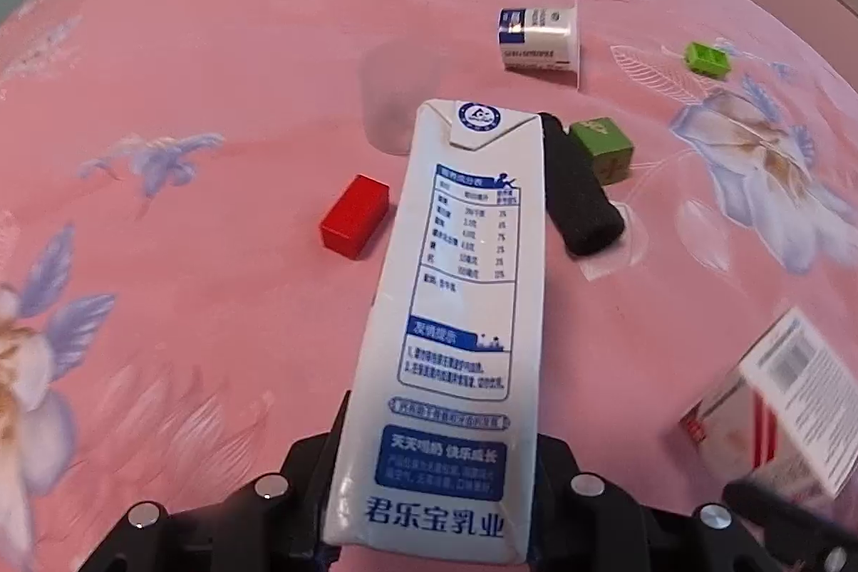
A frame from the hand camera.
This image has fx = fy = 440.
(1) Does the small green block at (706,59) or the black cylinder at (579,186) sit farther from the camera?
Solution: the small green block
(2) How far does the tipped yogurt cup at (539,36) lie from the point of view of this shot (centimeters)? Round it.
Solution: Roughly 27 cm from the viewpoint.
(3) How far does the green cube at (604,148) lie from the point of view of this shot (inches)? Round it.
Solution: Maybe 9 in.
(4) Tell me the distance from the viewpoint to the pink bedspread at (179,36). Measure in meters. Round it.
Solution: It's about 0.35 m away.
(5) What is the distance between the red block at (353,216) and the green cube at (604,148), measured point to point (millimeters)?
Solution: I'd say 146 mm.
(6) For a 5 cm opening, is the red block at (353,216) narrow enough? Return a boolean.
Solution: True
